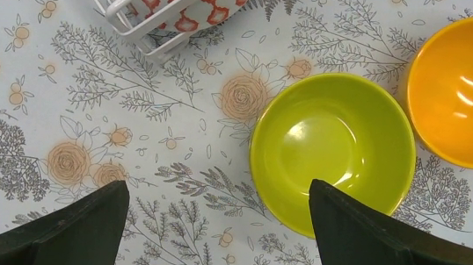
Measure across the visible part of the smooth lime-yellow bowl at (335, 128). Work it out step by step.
True size ≈ 11.2 cm
Opposite edges: (251, 174), (411, 128)
Apparent size = sqrt((411 - 251)^2 + (174 - 128)^2) = 166 px
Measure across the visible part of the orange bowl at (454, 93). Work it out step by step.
True size ≈ 10.2 cm
Opposite edges: (454, 23), (454, 163)
Apparent size = 163 - 23 = 140 px
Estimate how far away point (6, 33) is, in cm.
31.7
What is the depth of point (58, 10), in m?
0.315
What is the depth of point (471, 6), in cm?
30.3
